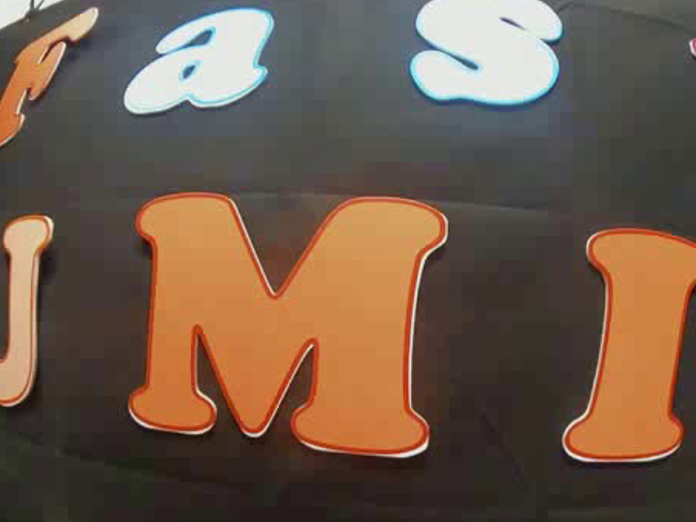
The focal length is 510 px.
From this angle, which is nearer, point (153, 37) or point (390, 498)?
point (390, 498)

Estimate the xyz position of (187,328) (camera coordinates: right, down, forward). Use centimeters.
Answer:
(-18.2, 7.8, 52.9)

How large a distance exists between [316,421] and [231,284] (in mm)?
189

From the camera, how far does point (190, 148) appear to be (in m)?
0.585

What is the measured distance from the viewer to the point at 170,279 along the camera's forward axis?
537 mm

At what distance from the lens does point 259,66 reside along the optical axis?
0.588 m

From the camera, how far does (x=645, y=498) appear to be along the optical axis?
0.444m

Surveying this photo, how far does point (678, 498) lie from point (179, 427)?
624mm

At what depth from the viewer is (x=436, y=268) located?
0.493 metres

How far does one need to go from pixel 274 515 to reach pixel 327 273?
1.084ft

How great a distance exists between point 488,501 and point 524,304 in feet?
0.841

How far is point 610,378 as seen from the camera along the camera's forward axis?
0.459 m

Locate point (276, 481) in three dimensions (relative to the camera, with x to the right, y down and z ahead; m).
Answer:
(-0.091, 0.280, 0.511)

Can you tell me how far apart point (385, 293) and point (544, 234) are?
0.179 m

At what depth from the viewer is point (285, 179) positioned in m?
0.548

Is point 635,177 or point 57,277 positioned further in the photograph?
point 57,277

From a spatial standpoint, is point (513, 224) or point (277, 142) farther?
point (277, 142)

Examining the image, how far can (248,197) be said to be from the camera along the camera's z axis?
54.6 cm

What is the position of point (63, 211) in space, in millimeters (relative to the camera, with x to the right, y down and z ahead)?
(-406, -100, 622)

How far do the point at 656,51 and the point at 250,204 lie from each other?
56.0 centimetres

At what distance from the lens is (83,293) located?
0.580m
